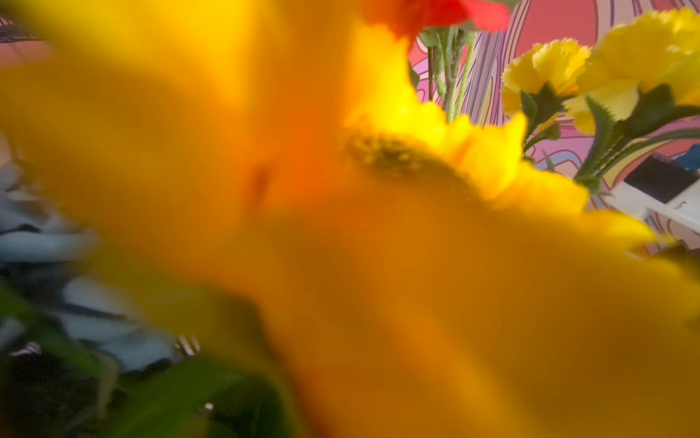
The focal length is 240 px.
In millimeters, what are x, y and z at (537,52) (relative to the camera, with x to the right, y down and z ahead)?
(121, -100, 159)

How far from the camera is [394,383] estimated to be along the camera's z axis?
0.064 m

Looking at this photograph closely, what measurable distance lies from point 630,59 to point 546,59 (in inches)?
2.45

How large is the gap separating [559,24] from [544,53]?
53.5cm

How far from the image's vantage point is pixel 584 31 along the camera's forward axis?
0.476 meters

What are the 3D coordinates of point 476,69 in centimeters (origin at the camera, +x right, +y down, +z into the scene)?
(33.0, -36.1, 64.6)

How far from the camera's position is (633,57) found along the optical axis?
0.330 feet

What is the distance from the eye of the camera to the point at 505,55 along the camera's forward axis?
59.9cm

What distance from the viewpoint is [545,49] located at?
0.155 meters

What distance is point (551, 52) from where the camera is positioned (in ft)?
0.498

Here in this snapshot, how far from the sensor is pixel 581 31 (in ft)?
1.571

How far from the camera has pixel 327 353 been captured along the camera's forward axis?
0.225 feet

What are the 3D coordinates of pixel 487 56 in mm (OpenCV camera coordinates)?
(346, -379, 621)

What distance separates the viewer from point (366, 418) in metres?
0.059

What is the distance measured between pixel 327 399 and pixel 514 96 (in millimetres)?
219
